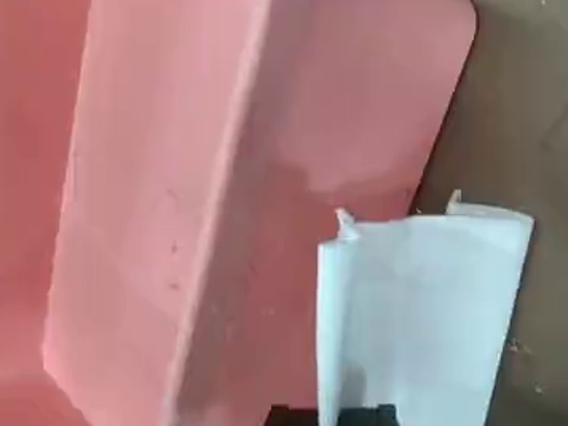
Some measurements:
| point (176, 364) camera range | 15.5 centimetres. |
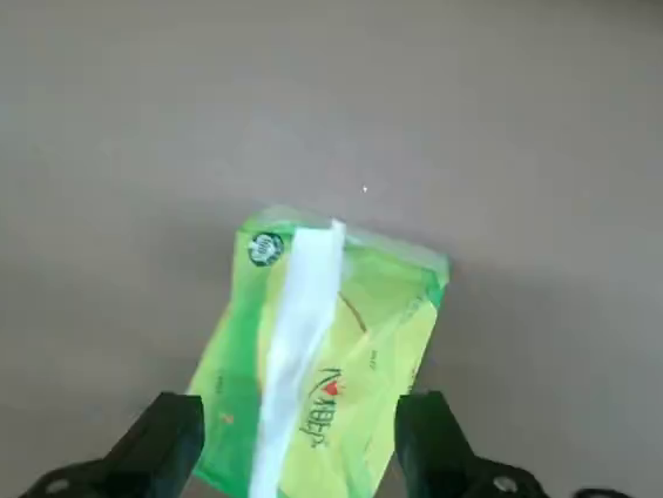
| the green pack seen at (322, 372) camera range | 18.3 centimetres. |
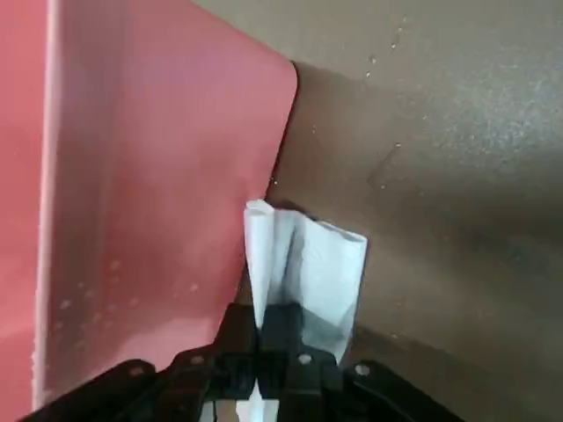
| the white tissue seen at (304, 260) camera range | 15.6 centimetres. |
